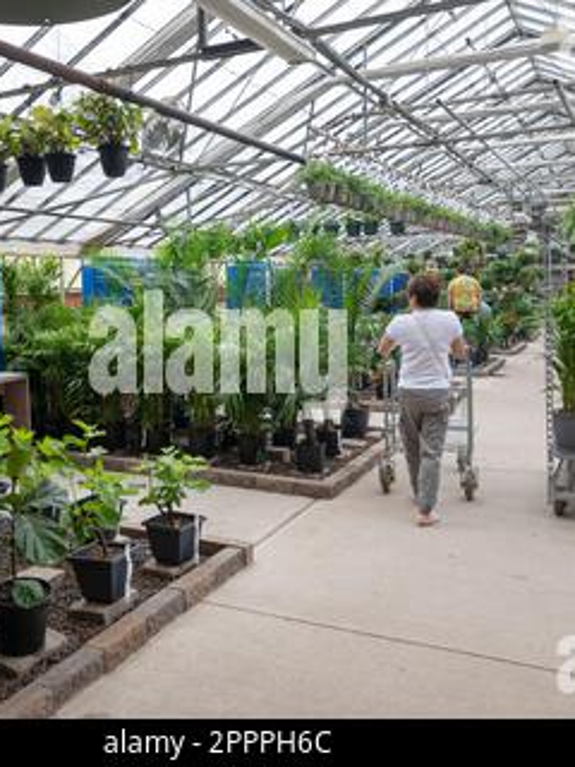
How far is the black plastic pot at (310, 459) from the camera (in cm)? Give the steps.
Opposite edges: (310, 441), (310, 474)
Physical size ≈ 23.7 cm
Apparent size = 474 − 441 = 33 px
Focal length ≈ 730 px
Distance = focal length × physical size ÷ apparent size = 730 × 23.7 ÷ 33 = 524.3 cm
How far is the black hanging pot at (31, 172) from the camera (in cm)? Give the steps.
Opposite edges: (31, 153), (31, 187)
Physical size ≈ 23.9 cm
Apparent size = 187 − 153 = 34 px
Distance = focal length × physical size ÷ apparent size = 730 × 23.9 ÷ 34 = 513.1 cm
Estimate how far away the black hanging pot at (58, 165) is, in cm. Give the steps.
Opposite edges: (60, 150), (60, 184)
Physical size ≈ 23.5 cm
Apparent size = 184 − 150 = 34 px
Distance = focal length × physical size ÷ apparent size = 730 × 23.5 ÷ 34 = 504.6 cm
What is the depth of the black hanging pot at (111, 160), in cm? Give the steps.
Opposite edges: (113, 141), (113, 178)
Physical size ≈ 25.3 cm
Apparent size = 178 − 141 = 37 px
Distance = focal length × physical size ÷ apparent size = 730 × 25.3 ÷ 37 = 499.2 cm
